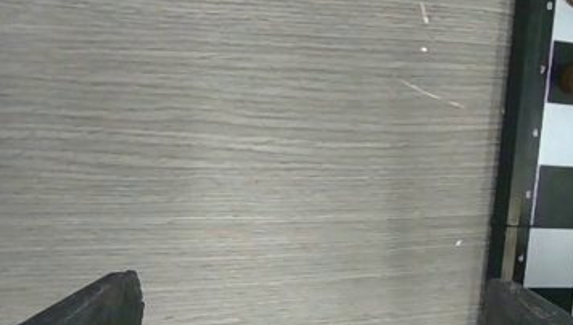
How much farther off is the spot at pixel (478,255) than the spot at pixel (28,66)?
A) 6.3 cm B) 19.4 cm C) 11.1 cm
A
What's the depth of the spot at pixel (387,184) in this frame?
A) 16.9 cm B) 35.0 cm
B
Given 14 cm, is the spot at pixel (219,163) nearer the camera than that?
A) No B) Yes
A
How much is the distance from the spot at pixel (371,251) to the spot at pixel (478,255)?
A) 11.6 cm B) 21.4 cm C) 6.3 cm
C
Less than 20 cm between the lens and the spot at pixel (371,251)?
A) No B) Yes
A
